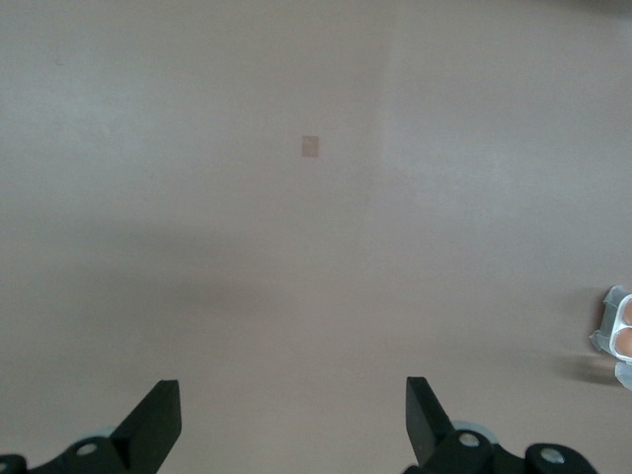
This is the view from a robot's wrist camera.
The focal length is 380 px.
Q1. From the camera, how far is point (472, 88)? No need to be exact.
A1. 537 millimetres

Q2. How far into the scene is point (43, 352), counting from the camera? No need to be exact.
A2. 577 millimetres

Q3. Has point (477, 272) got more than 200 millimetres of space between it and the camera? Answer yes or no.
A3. Yes

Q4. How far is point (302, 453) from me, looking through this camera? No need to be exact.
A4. 601 millimetres

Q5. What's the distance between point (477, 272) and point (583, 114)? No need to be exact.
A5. 269 millimetres

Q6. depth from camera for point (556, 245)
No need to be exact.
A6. 564 millimetres

